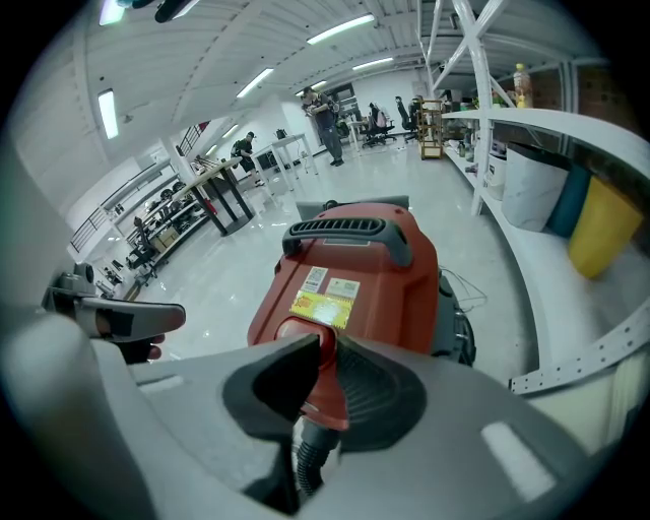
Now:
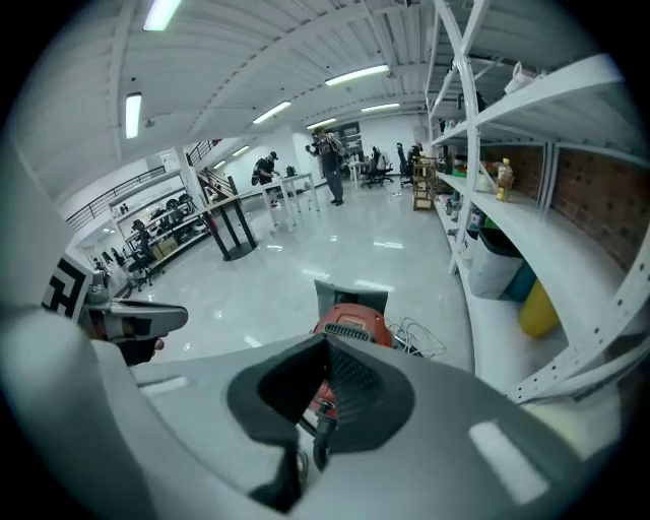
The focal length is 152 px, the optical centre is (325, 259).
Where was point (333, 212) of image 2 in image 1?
[334, 174]
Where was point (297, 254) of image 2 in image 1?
[295, 215]
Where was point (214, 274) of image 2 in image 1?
[213, 252]
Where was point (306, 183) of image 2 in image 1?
[302, 151]
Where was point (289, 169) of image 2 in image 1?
[280, 132]
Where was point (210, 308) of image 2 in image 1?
[207, 284]
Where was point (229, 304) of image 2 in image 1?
[224, 276]
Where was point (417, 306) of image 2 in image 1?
[443, 250]
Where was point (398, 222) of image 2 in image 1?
[407, 172]
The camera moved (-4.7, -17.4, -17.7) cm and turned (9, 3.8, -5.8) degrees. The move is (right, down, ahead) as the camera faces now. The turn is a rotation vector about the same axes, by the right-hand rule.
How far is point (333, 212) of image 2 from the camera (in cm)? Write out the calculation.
Match in image 1: (334, 174)
Lens distortion: small
Without the rotation = (334, 174) rotated by (-9, -3.8, 5.8) degrees = (330, 204)
Shift in y = 204 − 212 = -8 px, too small to triangulate
Depth ≈ 272.0 cm
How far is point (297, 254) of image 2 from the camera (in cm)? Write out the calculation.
Match in image 1: (295, 215)
Lens distortion: small
Without the rotation = (295, 215) rotated by (-9, -3.8, 5.8) degrees = (289, 236)
Shift in y = 236 − 254 = -18 px
Pixels from centre = 236 − 259 = -23 px
Depth = (focal length × move down − pixels from centre × move ahead) / shift = (152 × (-17.4) − (-23) × (-17.7)) / (-18) = (-2644.8 − 407.1) / (-18) = -3051.9 / (-18) = 169.6 cm
